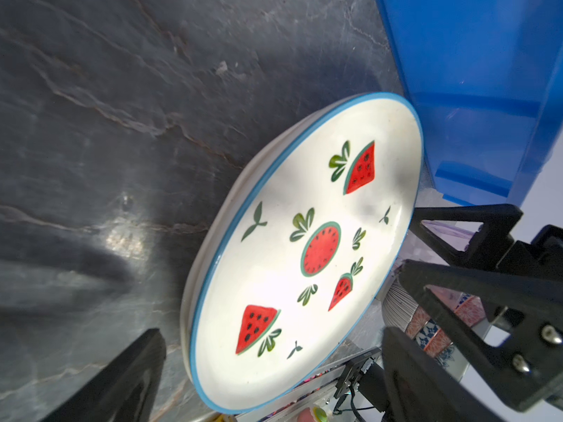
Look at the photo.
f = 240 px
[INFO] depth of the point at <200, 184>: 10.9 centimeters
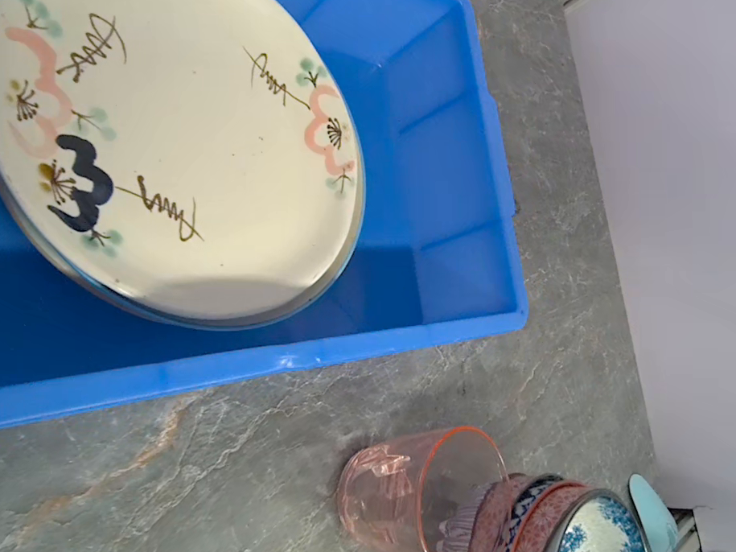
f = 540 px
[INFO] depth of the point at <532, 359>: 53.9 centimeters
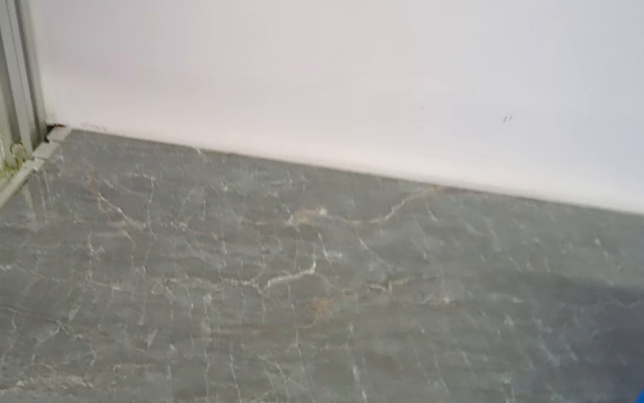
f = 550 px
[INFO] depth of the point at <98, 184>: 39.1 centimeters
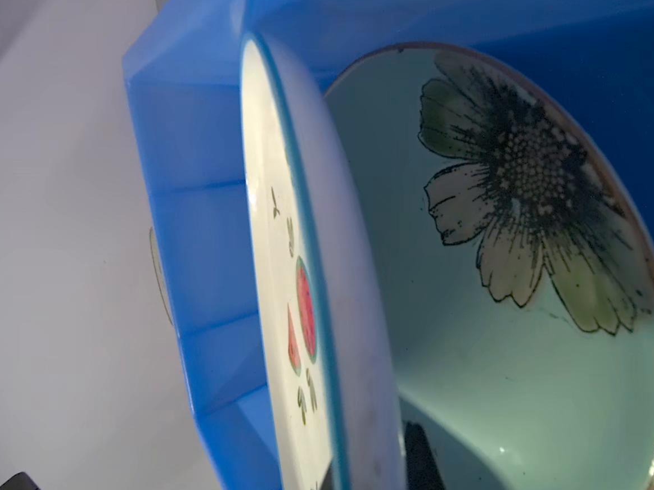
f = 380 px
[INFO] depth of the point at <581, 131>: 8.8 centimeters
